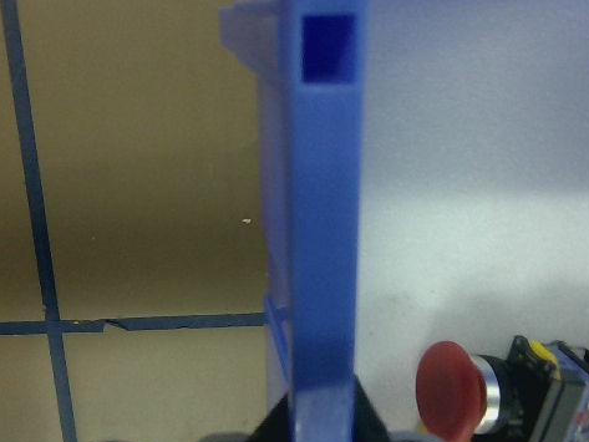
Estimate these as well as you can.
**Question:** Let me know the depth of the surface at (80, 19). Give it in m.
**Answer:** 0.344 metres

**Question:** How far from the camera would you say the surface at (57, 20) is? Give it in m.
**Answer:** 0.343 metres

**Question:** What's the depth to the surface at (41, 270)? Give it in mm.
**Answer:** 389 millimetres

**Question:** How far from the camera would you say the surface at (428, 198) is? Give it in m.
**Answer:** 0.215 metres

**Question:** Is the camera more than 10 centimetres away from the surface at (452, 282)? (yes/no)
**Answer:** yes

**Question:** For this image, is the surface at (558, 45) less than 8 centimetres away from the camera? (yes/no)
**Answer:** no

